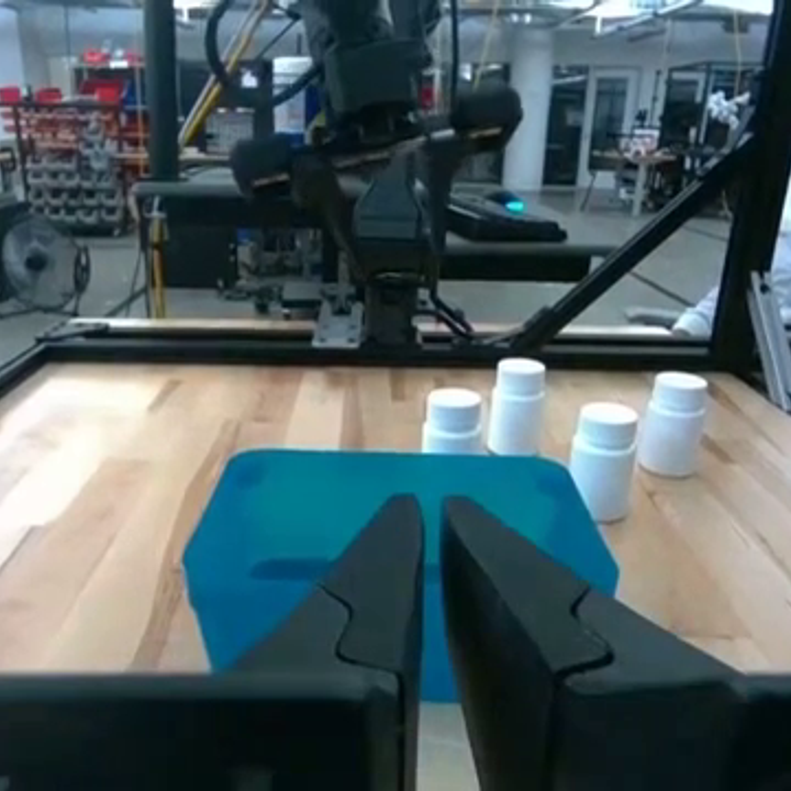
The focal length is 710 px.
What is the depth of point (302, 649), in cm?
6.0
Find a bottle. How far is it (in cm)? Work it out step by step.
Pixel: (607, 429)
Endpoints: (569, 459), (633, 465)
Apparent size = sqrt((633 - 569)^2 + (465 - 459)^2) = 64 px
True size ≈ 4.1 cm
Distance = focal length * true size / apparent size = 710 * 4.1 / 64 = 45.5 cm
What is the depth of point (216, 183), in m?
1.246
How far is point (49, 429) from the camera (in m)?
0.622
